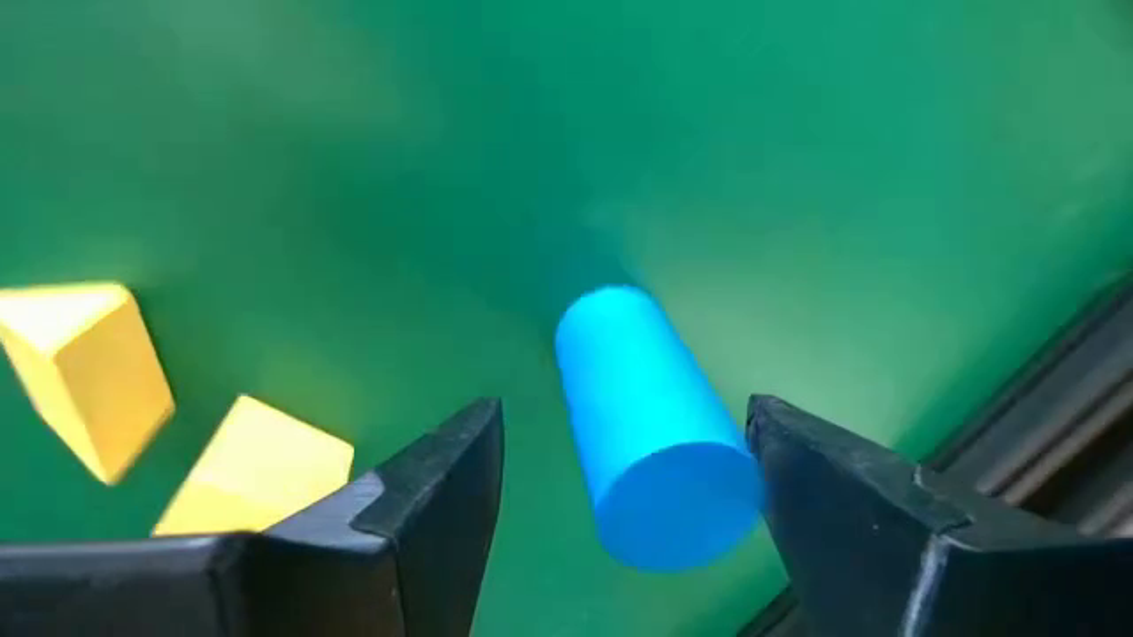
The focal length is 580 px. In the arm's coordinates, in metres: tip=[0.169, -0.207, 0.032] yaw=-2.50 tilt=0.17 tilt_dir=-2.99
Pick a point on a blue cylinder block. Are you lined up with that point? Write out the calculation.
Blue cylinder block: at (641, 425)
Spot straight below the gripper: (633, 421)
Gap right in the image: about -0.002 m
Gap up in the image: about 0.008 m
Image right, in the arm's axes = (cos(yaw), sin(yaw)) = (cos(-2.50), sin(-2.50)) = (-0.801, -0.598)
Image up, in the arm's axes = (-sin(yaw), cos(yaw)) = (0.598, -0.801)
Move = gap right * image right + gap up * image up = -0.002 * (-0.801, -0.598) + 0.008 * (0.598, -0.801) = (0.006, -0.005) m
Goal = tip + move = (0.169, -0.207) + (0.006, -0.005) = (0.175, -0.212) m
Distance to move = sqrt(0.006^2 + (-0.005)^2) = 0.008 m
Lined up (within 0.02 m)? 0.008 < 0.02, so yes
